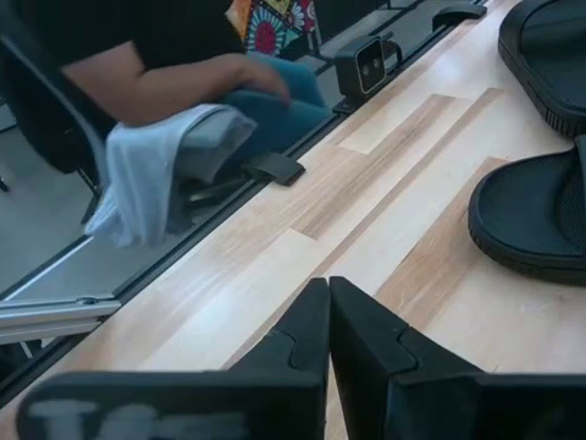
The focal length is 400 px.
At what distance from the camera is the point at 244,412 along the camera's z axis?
36mm

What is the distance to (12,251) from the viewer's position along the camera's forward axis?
1751mm

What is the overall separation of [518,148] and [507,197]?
92mm

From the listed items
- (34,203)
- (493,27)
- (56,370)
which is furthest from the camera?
(34,203)

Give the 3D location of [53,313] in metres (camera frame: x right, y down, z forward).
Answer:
(-0.156, 0.061, 0.256)

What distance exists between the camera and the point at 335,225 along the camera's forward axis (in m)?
0.291

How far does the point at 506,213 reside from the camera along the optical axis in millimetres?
225

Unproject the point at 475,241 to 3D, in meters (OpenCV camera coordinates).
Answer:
(0.105, 0.012, 0.228)

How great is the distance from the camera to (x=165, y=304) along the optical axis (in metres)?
0.274

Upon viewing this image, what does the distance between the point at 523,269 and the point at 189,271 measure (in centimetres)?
21.6

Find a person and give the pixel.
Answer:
(181, 49)

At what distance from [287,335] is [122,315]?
0.241m

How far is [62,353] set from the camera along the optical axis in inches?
10.40

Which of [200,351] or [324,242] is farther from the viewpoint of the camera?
[324,242]

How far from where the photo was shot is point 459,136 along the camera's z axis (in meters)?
0.331

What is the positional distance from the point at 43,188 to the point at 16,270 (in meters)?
0.634

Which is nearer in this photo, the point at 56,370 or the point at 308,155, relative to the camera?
the point at 56,370

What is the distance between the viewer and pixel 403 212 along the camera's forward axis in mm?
283
